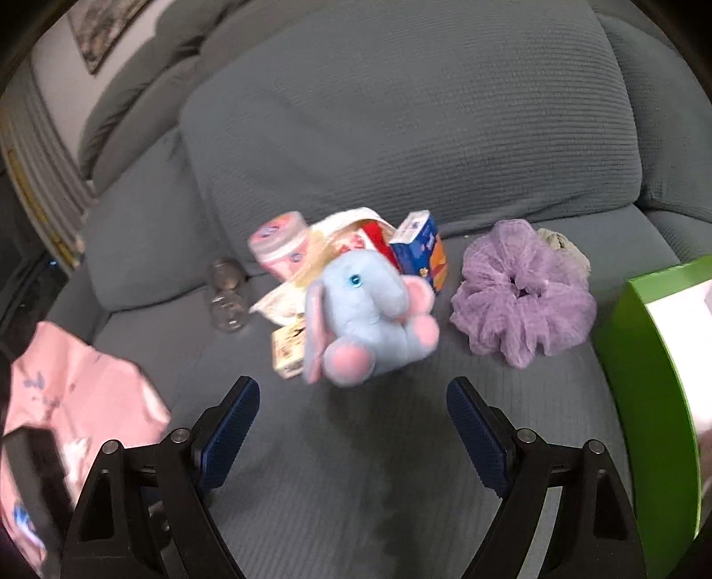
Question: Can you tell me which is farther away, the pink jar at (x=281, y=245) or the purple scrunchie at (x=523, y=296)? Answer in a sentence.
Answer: Of the two, the pink jar at (x=281, y=245) and the purple scrunchie at (x=523, y=296), the farther is the pink jar.

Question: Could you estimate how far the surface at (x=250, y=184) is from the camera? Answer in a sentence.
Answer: From the lens, the surface at (x=250, y=184) is about 330 millimetres away.

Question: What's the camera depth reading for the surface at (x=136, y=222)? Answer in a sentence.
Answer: The camera sees the surface at (x=136, y=222) at a depth of 411 millimetres.

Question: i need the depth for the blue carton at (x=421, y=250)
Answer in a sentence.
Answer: The camera sees the blue carton at (x=421, y=250) at a depth of 223 millimetres.

